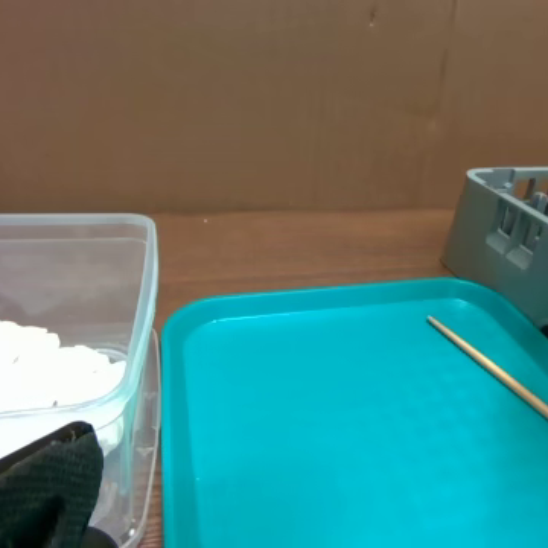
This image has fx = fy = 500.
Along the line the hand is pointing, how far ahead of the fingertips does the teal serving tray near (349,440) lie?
About 16.2 centimeters along the axis.

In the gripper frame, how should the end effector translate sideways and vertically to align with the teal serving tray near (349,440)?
To center the teal serving tray near (349,440) on the tool axis, the gripper moves 0.6 centimeters to the right and 15.7 centimeters down.

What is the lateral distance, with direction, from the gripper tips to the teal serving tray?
For the teal serving tray: 0.6 centimeters to the right.

